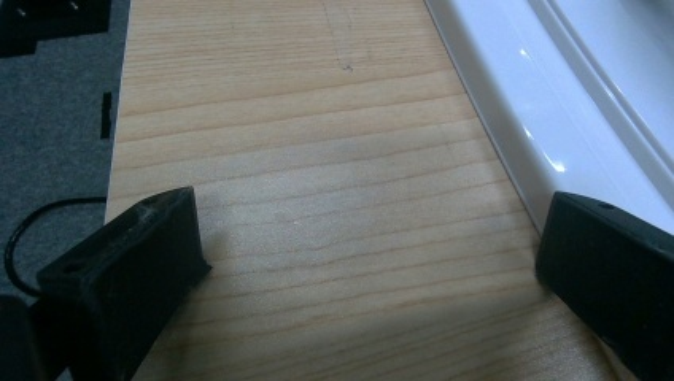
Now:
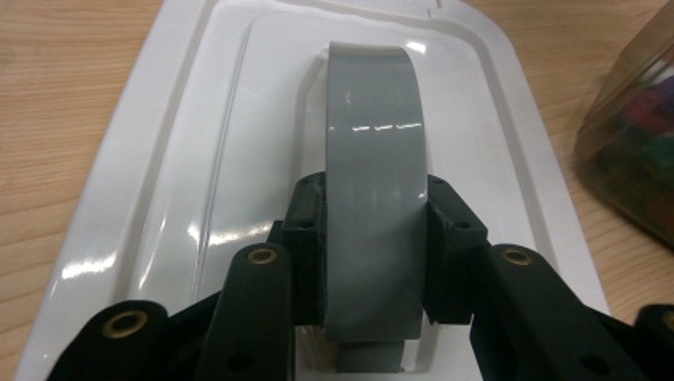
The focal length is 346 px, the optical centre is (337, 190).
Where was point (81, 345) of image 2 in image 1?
on the gripper
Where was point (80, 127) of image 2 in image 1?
[414, 12]
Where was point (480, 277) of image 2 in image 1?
on the gripper
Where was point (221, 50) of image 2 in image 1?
out of view
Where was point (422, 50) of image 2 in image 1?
out of view
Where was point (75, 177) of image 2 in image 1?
[424, 53]
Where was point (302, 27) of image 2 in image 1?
out of view
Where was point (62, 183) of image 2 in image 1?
[414, 58]
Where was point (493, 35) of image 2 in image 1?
out of view
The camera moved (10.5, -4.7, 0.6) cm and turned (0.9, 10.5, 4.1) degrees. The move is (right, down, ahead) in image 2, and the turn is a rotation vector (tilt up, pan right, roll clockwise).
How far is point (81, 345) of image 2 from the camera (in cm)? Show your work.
Same point in image 1: it moves with the camera, so can't triangulate
Depth ≈ 5.2 cm
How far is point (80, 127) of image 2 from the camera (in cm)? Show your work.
Same point in image 1: (414, 12)
Lens distortion: small
Corrected for the turn = (414, 12) rotated by (-0.9, -10.5, -4.1) degrees = (337, 20)
Shift in x = 337 - 80 = 257 px
Pixels from centre = 337 - 337 = 0 px
Depth = (focal length · move right - pixels from centre · move ahead) / shift = (346 · 10.5 - 0 · 0.6) / 257 = (3633 - 0) / 257 = 3633 / 257 = 14.1 cm
